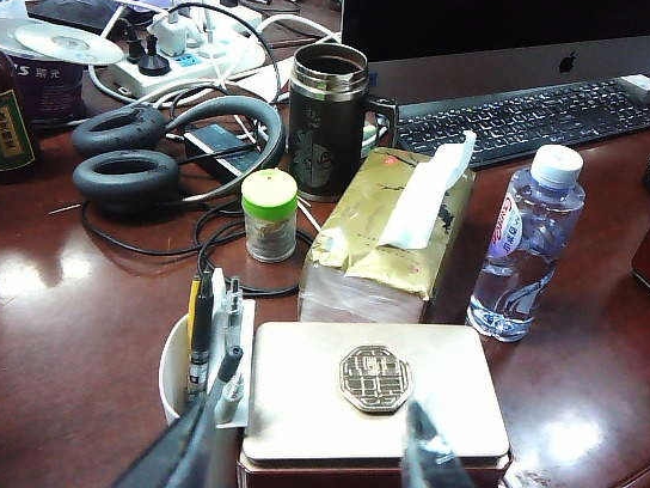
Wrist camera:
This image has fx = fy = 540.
### L/R offset to the pen holder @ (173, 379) from the tips (centimetres)?
left 10.1 cm

### To center the gripper on the pale lid, go left or right?
left

### Is the tissue pack left or right of the gripper, and by how much (centimetres)?
right 1.9 cm

### 16 cm forward along the gripper axis — would that still leave it short of the tissue pack?
yes

